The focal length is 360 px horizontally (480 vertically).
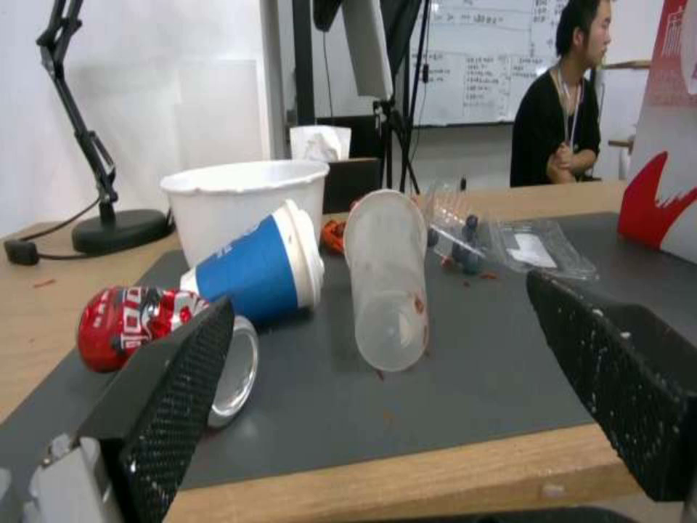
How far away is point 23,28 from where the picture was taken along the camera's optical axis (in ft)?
2.154

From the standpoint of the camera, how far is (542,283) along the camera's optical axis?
0.113m

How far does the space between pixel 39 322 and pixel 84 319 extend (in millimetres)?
181

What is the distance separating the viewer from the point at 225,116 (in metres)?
0.699

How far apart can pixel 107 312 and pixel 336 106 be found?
2.551 meters

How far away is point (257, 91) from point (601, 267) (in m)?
0.615

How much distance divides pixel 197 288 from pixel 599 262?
475 mm

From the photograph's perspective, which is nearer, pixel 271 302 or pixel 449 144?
pixel 271 302

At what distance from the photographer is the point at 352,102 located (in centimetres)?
264.1

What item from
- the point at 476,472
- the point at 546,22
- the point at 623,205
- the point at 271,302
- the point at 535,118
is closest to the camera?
the point at 476,472

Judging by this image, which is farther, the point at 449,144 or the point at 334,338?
the point at 449,144

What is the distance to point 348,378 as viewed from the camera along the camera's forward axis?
27.8 centimetres

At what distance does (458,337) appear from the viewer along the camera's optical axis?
0.319 meters

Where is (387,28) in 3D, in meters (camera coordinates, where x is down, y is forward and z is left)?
(-0.636, 1.268, -0.147)

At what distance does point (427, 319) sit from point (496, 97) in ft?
8.982

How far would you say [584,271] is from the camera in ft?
1.376

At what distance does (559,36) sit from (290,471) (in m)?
2.130

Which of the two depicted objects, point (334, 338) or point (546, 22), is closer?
point (334, 338)

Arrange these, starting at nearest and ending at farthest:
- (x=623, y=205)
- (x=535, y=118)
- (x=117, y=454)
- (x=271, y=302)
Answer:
(x=117, y=454) → (x=271, y=302) → (x=623, y=205) → (x=535, y=118)

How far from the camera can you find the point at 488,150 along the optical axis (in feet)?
9.635

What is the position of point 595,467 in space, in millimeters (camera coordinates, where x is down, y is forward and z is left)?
(86, 199, -142)

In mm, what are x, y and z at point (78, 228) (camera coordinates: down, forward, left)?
(-45, 584, 445)

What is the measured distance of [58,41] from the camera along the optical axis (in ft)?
1.892
